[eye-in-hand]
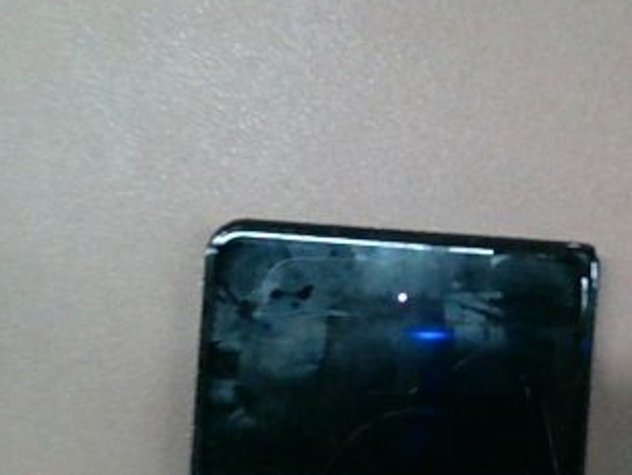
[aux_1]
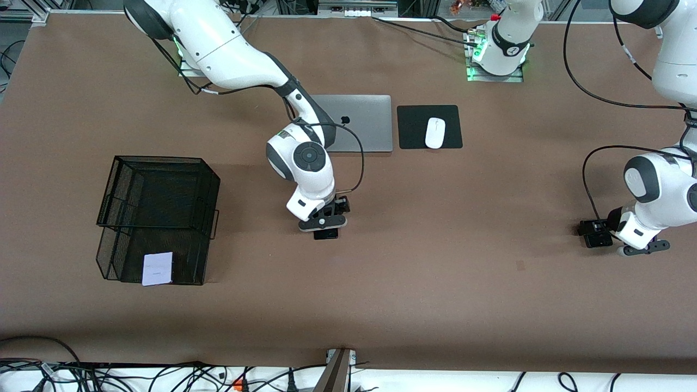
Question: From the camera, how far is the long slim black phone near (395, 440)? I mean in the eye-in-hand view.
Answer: Approximately 14.5 cm.

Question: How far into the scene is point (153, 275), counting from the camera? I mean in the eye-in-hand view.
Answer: Approximately 16.2 cm.

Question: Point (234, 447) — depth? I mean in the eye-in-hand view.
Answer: Approximately 14.9 cm.

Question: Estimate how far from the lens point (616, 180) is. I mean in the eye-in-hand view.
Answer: Approximately 14.8 cm.

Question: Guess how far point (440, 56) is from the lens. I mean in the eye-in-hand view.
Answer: Approximately 15.5 cm.

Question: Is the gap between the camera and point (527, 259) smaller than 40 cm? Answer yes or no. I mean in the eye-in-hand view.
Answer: Yes.

